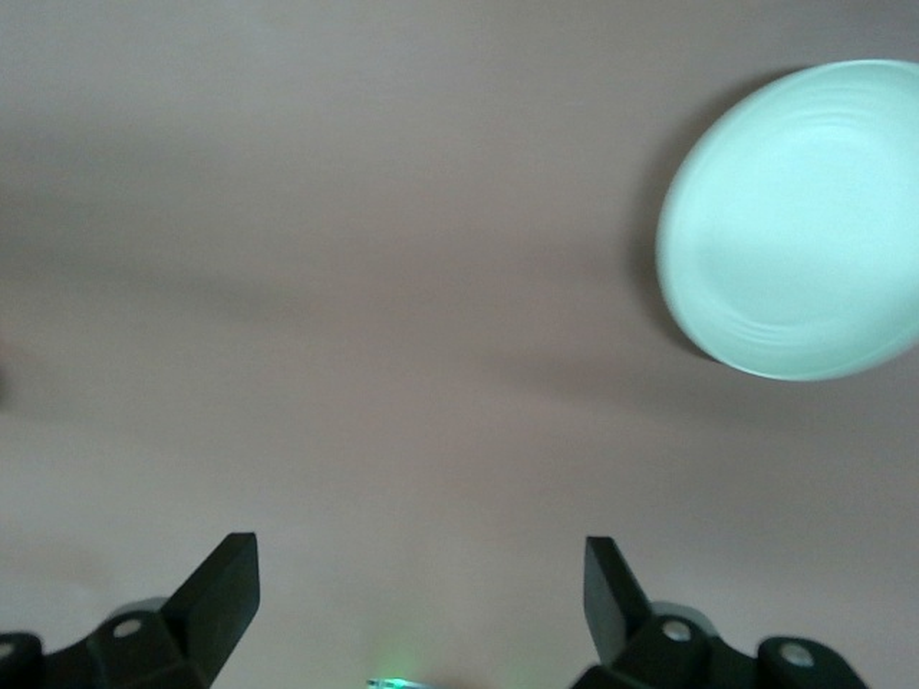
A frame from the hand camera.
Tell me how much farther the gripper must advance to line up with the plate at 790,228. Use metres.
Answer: 0.262 m
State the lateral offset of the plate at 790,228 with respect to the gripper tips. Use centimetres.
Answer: right: 25.8 cm
